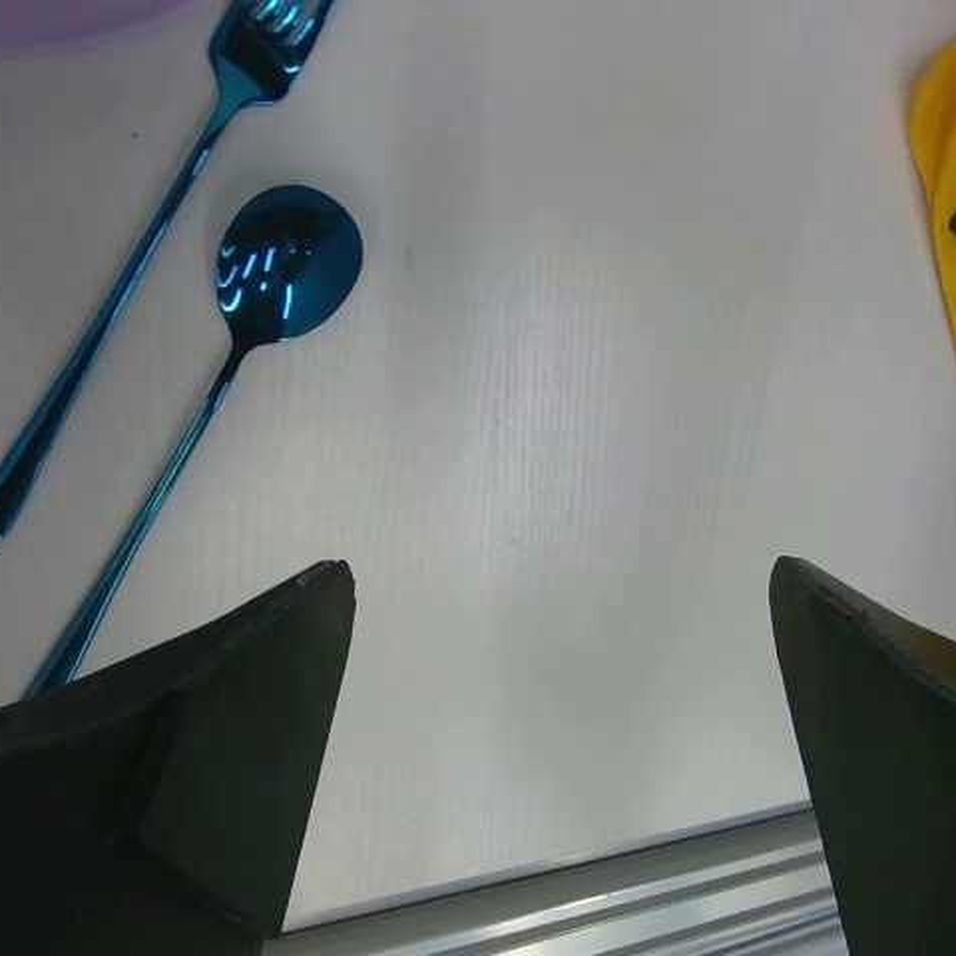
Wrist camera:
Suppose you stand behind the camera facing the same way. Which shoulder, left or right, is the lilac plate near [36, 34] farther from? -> right
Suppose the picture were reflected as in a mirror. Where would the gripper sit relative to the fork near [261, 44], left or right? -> left
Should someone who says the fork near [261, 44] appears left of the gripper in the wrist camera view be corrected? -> no
